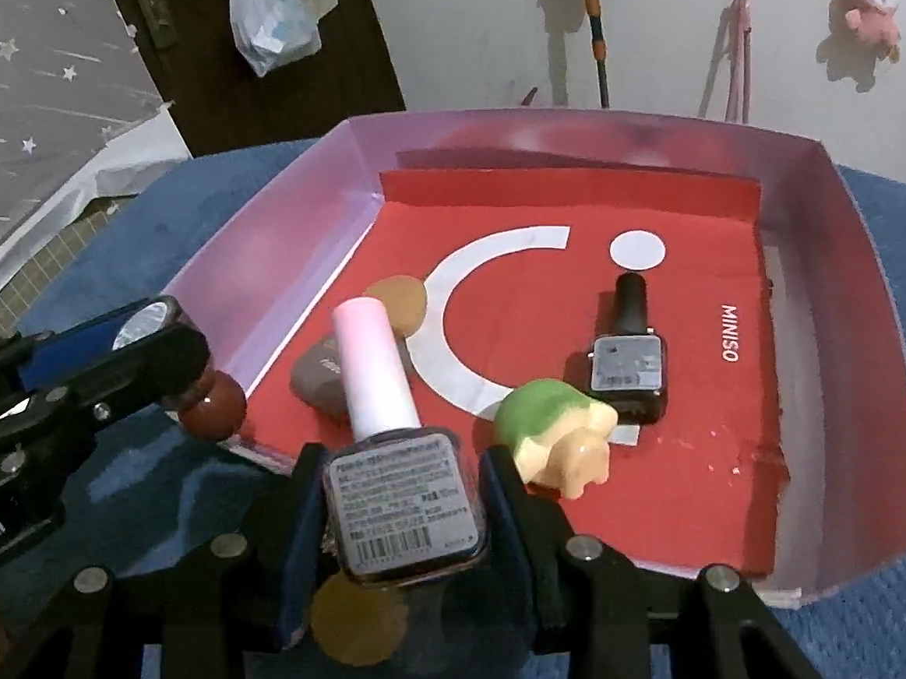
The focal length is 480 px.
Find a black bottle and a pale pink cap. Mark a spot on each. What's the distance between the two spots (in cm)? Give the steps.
Black bottle: pixel (629, 356), depth ≈ 18.0 cm
Pale pink cap: pixel (374, 381), depth ≈ 12.5 cm
Difference in the image plane ≈ 10.0 cm
Depth difference = 18.0 - 12.5 = 5.5 cm
Distance = sqrt(difference in the image plane^2 + depth difference^2) = sqrt(10.0^2 + 5.5^2) = 11.4 cm
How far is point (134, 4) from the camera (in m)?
0.65
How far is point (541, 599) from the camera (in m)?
0.07
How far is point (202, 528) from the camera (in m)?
0.20
